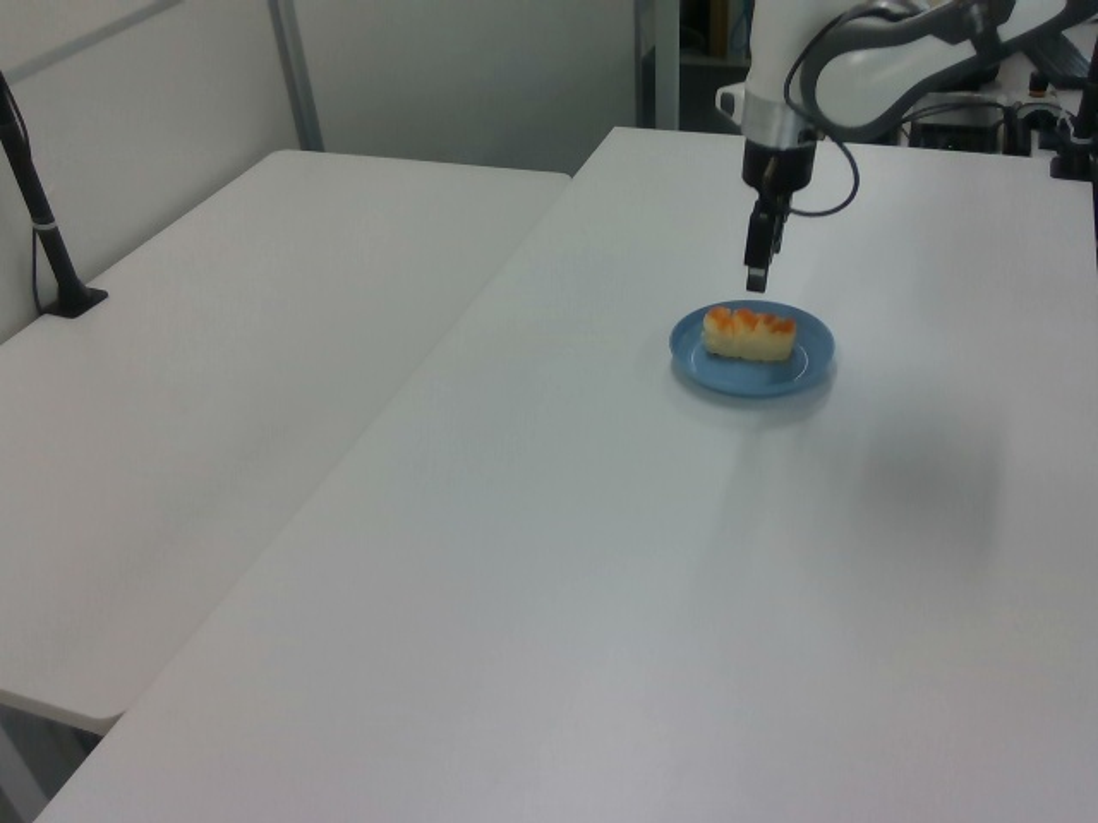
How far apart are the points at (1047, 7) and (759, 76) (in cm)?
28.0
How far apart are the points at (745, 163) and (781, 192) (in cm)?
5.0
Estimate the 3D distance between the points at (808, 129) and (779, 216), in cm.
10.8
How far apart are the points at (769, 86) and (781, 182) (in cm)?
10.5
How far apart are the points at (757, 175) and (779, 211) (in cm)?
5.4
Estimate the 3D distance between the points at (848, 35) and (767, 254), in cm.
26.1
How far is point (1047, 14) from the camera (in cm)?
84.3
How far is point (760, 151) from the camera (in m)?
1.09
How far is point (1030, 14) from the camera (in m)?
0.85
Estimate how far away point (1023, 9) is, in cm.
84.6
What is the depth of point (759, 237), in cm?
111.3
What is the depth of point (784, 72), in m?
1.03
